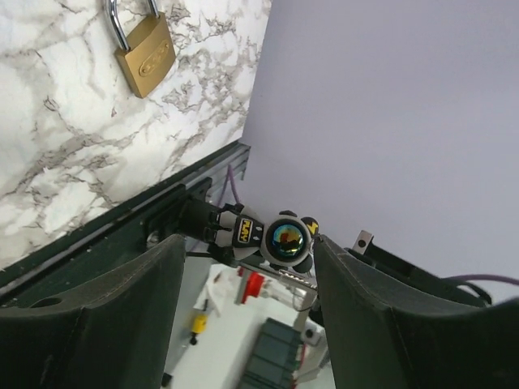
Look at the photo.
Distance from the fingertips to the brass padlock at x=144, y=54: 228 millimetres.
